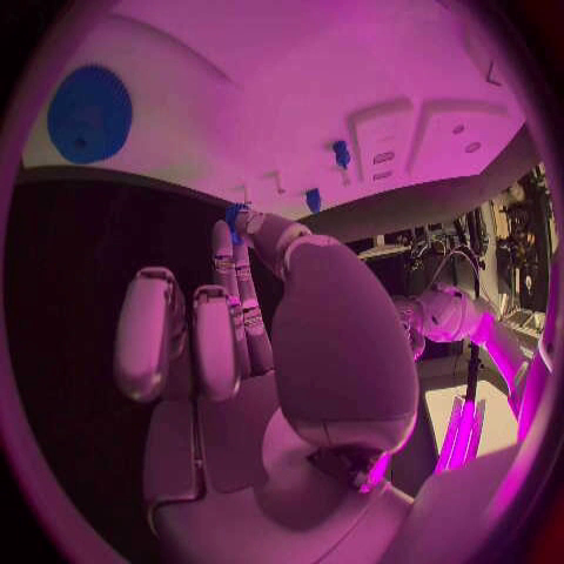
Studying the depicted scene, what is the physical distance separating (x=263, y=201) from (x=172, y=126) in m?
0.156

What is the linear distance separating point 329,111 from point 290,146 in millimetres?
45

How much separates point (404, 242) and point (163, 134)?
6.038 feet

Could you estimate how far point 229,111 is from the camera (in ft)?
0.265

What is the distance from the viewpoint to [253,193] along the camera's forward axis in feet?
0.638

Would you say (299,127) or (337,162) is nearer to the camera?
(299,127)

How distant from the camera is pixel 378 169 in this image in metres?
0.148

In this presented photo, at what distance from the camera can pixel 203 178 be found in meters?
0.143

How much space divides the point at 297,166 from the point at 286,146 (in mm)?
33

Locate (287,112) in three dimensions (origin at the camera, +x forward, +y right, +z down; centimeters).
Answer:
(9.0, 0.6, -9.7)

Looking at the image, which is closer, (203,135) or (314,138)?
(203,135)

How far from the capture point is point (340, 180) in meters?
0.187

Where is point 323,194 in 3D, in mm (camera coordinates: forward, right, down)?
(224, 70, -105)

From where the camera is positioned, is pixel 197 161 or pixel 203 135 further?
pixel 197 161

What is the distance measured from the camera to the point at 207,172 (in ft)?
0.444

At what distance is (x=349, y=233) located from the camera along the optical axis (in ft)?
1.658

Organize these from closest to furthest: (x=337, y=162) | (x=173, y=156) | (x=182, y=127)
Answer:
(x=182, y=127) → (x=173, y=156) → (x=337, y=162)

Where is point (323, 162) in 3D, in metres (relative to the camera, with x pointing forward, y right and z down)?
(0.151, 0.050, -0.103)

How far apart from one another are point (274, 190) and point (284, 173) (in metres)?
0.036

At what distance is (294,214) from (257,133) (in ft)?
0.631

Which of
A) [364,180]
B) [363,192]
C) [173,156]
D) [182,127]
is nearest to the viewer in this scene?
[182,127]

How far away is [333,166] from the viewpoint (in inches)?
6.22

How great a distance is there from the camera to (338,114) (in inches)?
3.60
